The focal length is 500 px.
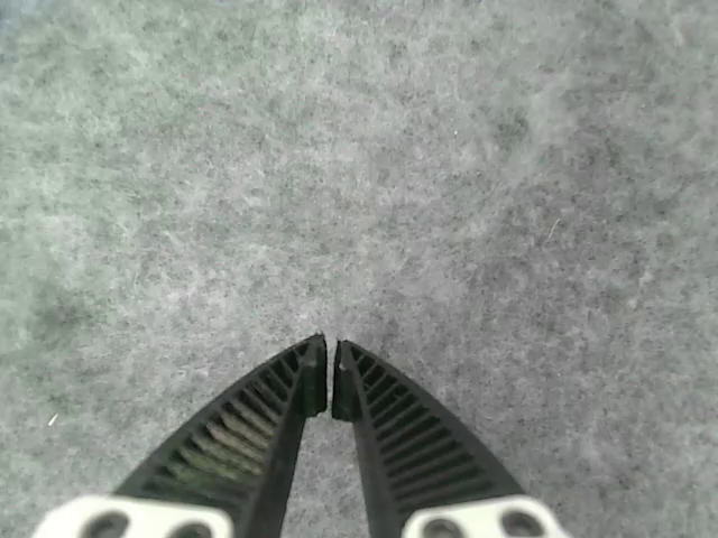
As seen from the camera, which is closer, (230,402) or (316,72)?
(230,402)

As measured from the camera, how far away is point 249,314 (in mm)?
141

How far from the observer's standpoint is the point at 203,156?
14.5cm

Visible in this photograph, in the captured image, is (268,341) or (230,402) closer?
(230,402)

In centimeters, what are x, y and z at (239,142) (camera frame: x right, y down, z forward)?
(-3.7, -3.6, 14.6)

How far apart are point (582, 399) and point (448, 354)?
0.126ft

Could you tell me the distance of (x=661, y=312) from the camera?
5.58 inches

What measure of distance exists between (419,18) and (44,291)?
0.435 feet

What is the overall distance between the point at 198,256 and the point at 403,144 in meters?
0.067

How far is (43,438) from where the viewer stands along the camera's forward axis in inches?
5.38

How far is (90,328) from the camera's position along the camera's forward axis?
0.140 metres

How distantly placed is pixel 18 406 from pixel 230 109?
0.330 ft

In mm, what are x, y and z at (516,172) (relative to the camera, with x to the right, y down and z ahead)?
(42, -28, 146)

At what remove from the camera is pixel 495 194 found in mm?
145

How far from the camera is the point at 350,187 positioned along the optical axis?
0.476 ft

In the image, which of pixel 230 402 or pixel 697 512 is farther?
pixel 697 512

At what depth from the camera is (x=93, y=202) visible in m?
0.143

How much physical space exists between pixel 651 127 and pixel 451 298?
7.7 centimetres

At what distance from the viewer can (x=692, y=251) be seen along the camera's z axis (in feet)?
0.472

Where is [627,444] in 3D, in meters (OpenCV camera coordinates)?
(0.070, 0.048, 0.138)

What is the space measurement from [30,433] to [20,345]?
0.024 meters
